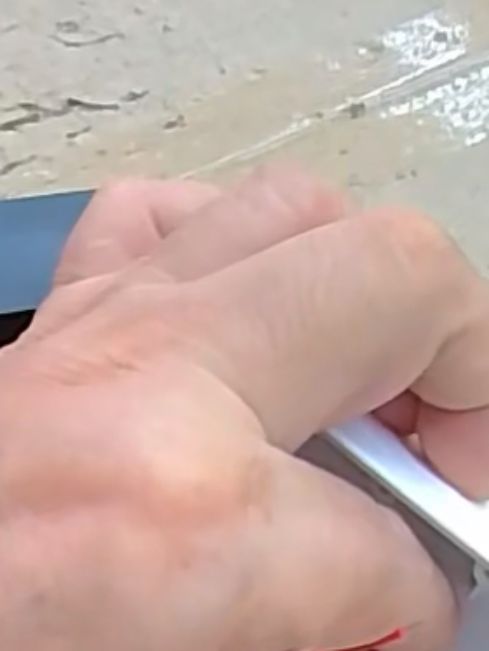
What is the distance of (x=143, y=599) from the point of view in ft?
0.359

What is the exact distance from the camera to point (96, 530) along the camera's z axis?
111mm

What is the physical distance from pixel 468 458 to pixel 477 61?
0.155 m

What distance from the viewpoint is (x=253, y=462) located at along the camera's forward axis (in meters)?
0.121

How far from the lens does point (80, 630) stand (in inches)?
4.31

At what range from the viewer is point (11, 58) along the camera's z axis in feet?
0.854

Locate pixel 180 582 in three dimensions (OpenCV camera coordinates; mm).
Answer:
(-7, 28, 111)

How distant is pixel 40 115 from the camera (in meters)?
0.250

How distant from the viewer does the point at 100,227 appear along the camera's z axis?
162 mm

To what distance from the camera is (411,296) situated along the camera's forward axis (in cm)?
13.0

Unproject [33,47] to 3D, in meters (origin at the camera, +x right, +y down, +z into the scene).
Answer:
(-0.055, -0.073, 0.263)

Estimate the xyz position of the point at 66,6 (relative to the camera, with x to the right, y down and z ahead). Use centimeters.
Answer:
(-4.8, -8.6, 27.1)

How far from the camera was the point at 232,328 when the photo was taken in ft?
0.417
